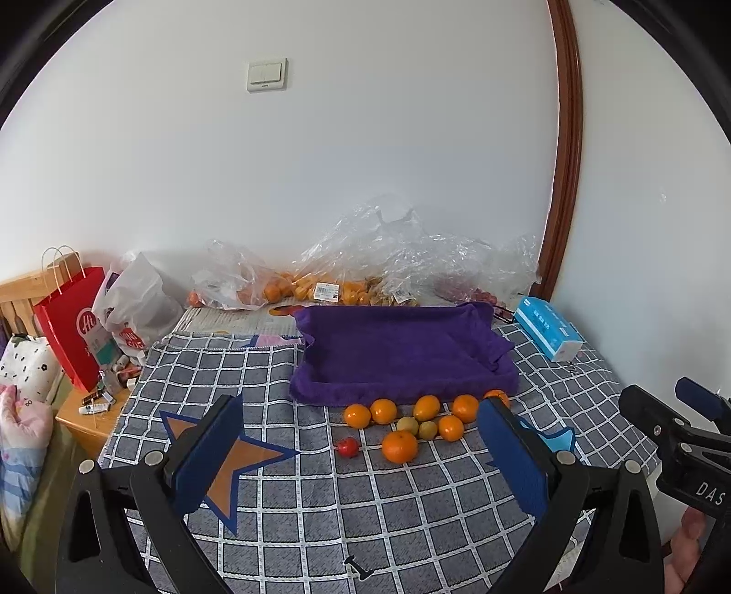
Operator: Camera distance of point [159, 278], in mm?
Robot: roughly 535mm
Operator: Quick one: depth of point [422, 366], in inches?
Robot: roughly 17.3in
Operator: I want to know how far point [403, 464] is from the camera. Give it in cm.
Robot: roughly 29.5cm
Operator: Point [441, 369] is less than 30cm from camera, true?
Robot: no
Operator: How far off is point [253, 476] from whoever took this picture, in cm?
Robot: roughly 25.7cm
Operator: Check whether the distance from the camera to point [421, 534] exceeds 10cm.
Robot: yes
